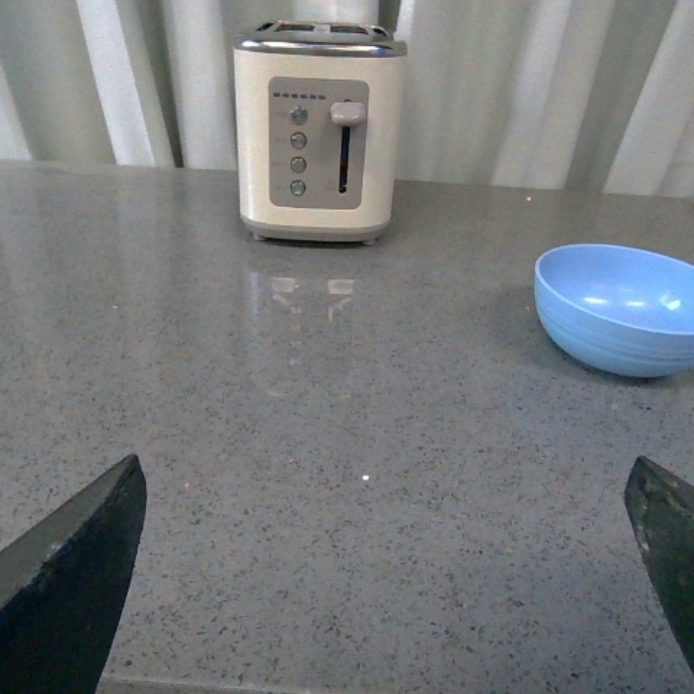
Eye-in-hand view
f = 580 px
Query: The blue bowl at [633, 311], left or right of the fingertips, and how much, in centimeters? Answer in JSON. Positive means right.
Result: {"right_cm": 23}
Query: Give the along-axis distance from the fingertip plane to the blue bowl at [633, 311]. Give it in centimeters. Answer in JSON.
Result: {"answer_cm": 33}
